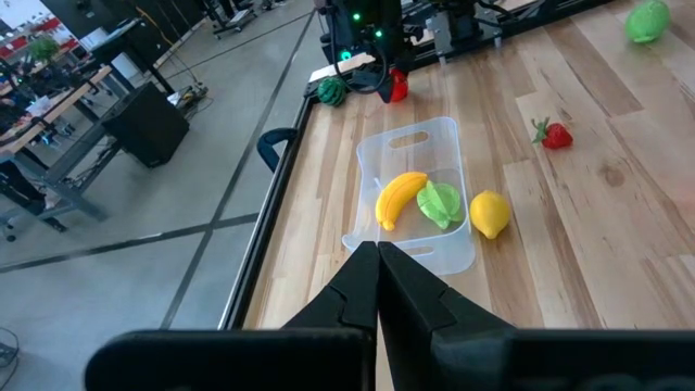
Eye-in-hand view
Which sits further from the lens, the striped toy watermelon seen at (331, 88) or the yellow banana seen at (404, 188)?
=> the striped toy watermelon
i wonder if the lemon seen at (491, 212) is wider than 9.3 cm
Answer yes or no.
=> no
What distance separates the striped toy watermelon seen at (331, 88) from the lemon seen at (491, 212)?
=> 50.6 cm
